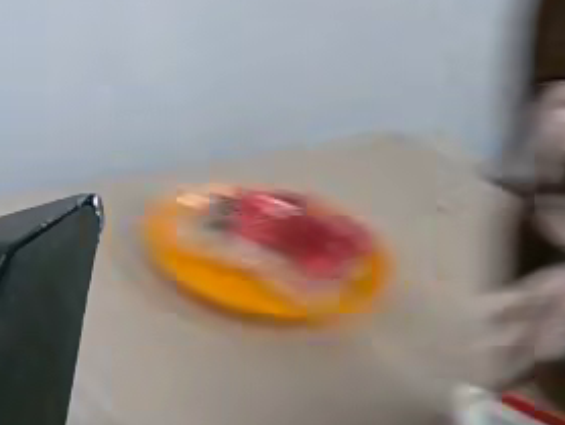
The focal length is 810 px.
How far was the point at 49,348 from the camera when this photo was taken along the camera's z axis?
84mm

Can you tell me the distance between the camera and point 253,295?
0.58 metres

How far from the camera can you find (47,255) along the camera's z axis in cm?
8.4

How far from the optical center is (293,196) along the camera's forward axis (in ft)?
2.15

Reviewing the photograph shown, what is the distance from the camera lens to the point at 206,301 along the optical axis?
577 millimetres

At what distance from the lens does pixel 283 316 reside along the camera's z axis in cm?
56.3
